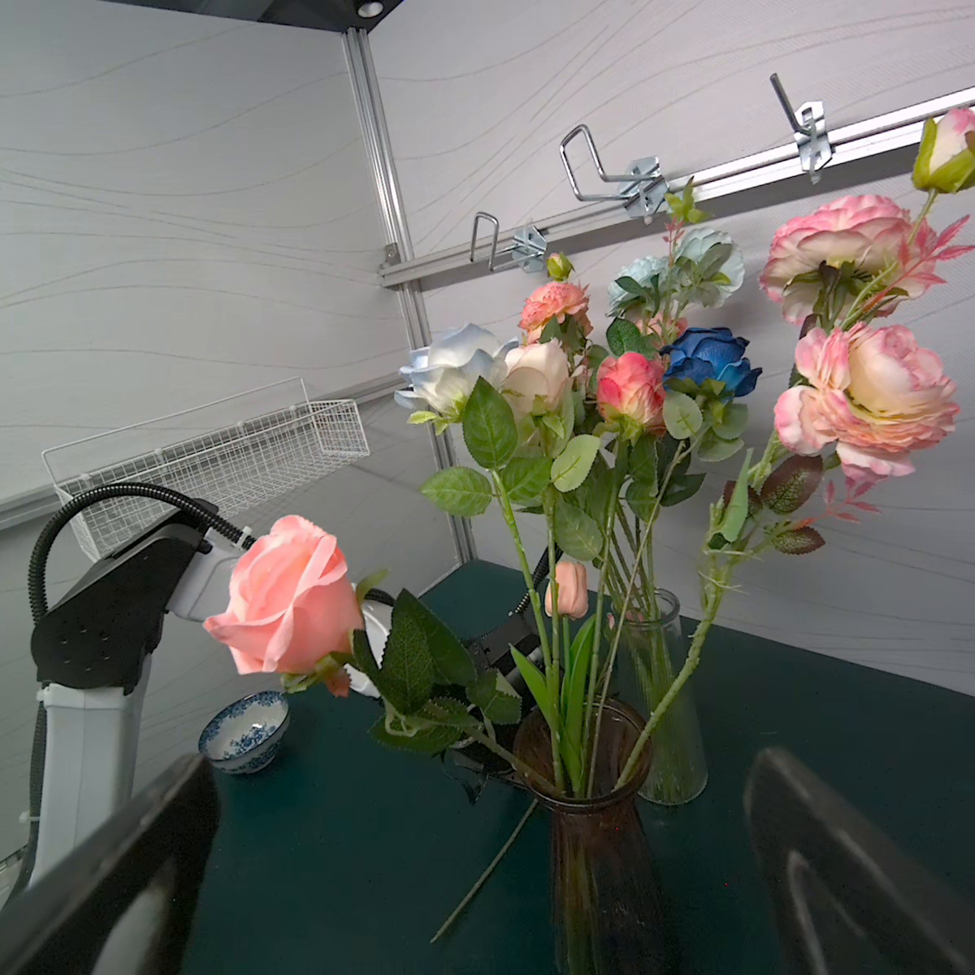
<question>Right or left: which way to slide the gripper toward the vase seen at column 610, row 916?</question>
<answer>right</answer>
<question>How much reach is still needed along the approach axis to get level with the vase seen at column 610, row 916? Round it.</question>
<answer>6 in</answer>
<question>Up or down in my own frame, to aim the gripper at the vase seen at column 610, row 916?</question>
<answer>down</answer>
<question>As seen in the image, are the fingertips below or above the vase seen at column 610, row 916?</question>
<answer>above</answer>
